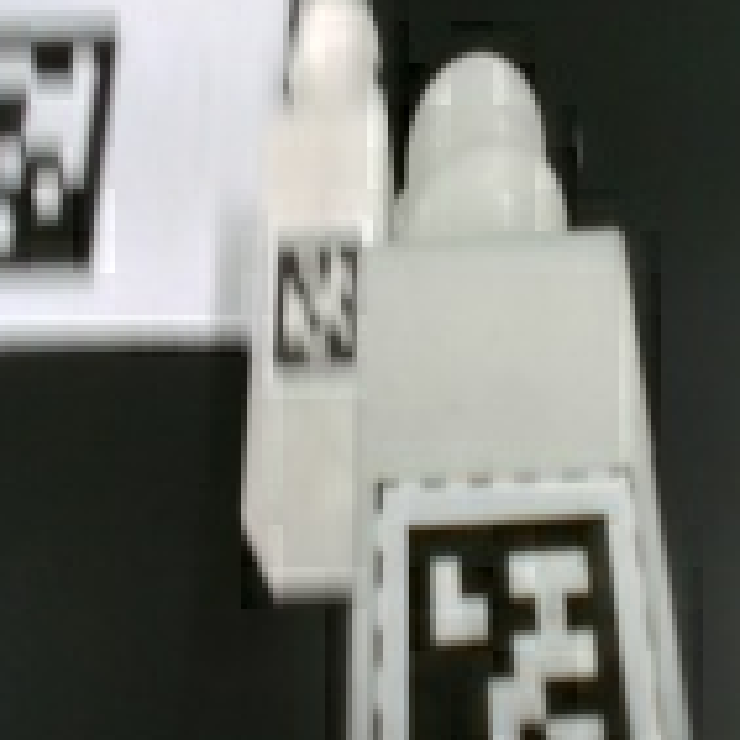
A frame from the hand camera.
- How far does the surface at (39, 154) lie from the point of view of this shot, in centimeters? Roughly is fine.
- ~25 cm
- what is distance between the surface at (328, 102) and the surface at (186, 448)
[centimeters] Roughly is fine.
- ~6 cm
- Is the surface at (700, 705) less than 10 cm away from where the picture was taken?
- no
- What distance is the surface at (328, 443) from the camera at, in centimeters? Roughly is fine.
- ~19 cm
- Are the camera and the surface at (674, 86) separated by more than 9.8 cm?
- yes
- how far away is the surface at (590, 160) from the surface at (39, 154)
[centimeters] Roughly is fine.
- ~16 cm
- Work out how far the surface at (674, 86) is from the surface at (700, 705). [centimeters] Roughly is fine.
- ~10 cm
